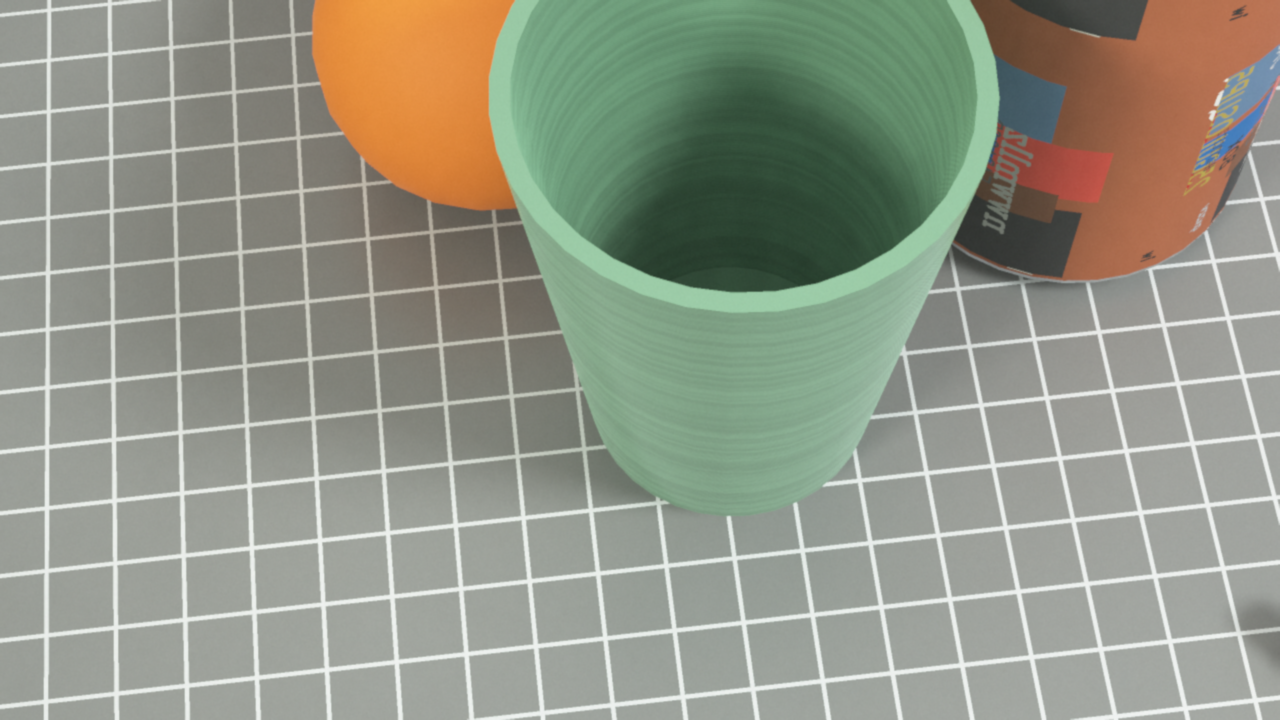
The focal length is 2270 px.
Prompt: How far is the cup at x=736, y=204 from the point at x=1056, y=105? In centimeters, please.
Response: 6.1 cm

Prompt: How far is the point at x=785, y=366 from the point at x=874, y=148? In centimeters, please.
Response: 5.5 cm

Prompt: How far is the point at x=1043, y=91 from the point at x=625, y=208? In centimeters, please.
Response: 7.2 cm

